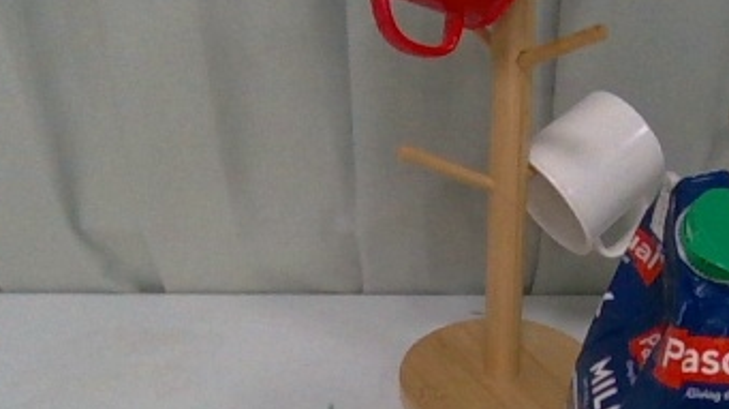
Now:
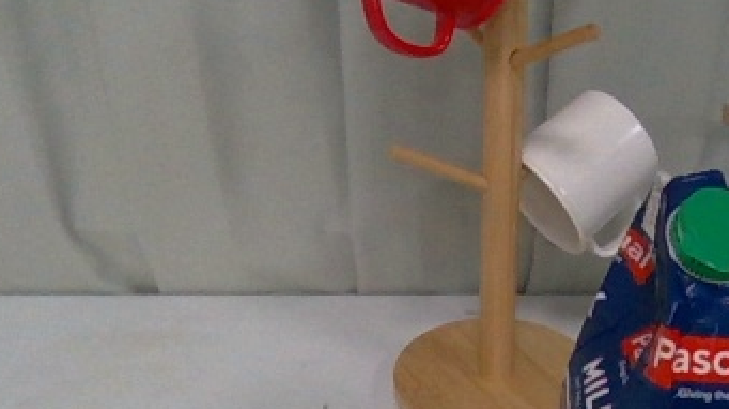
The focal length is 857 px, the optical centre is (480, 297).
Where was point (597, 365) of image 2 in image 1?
[605, 365]
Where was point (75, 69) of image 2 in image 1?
[83, 68]
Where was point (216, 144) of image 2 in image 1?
[223, 144]
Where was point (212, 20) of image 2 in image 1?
[220, 20]
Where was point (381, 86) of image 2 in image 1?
[388, 86]
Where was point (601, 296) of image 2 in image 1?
[609, 297]
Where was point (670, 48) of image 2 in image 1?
[676, 49]
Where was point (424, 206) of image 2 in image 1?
[430, 206]
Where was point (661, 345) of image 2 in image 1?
[670, 345]
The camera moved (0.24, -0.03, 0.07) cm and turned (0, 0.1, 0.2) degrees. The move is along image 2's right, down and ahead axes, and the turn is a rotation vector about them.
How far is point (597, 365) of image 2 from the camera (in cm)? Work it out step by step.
Same point in image 1: (605, 365)
Lens distortion: small
Without the rotation = (605, 365) rotated by (0, -0.1, -0.2) degrees = (604, 365)
Shift in x = 604 − 597 = 7 px, too small to triangulate
Depth ≈ 34.4 cm
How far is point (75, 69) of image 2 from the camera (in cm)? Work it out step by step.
Same point in image 1: (83, 68)
Lens distortion: small
Without the rotation = (83, 68) rotated by (0, -0.1, -0.2) degrees = (80, 69)
Shift in x = 80 − 75 = 5 px, too small to triangulate
Depth ≈ 51.3 cm
